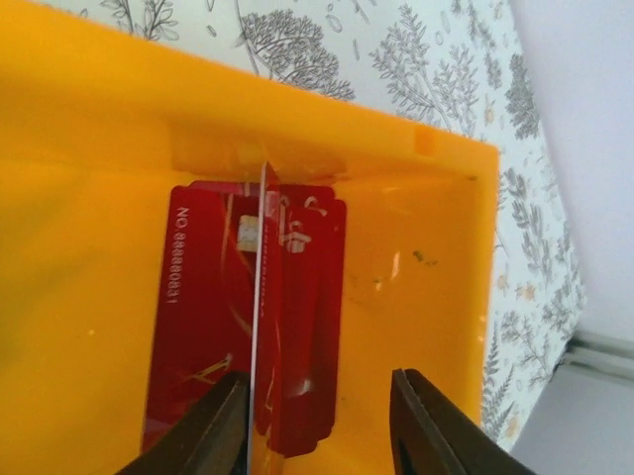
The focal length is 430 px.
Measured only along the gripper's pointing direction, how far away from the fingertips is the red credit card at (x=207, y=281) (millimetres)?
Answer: 33 mm.
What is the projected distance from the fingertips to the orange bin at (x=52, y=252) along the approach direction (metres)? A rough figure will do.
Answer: 0.03 m.
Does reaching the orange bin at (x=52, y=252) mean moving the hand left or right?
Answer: Left.
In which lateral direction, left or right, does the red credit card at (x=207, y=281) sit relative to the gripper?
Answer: Left.
